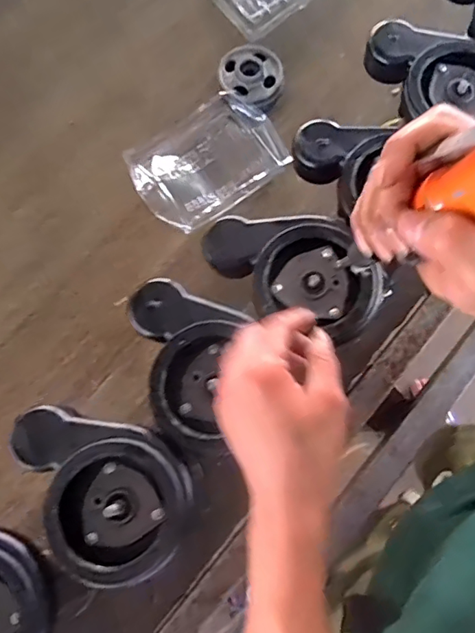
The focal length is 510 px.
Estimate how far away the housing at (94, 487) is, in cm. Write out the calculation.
Opposite edges: (23, 466), (186, 466)
True size: about 13.7 cm
Size in the image = 186 - 23 = 163 px
Distance = focal length * true size / size in the image = 510 * 13.7 / 163 = 42.9 cm
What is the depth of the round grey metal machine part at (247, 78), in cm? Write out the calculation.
Opposite edges: (222, 58), (282, 90)
True size: about 9.6 cm
Size in the image = sqrt((282 - 222)^2 + (90 - 58)^2) = 68 px
Distance = focal length * true size / size in the image = 510 * 9.6 / 68 = 72.0 cm
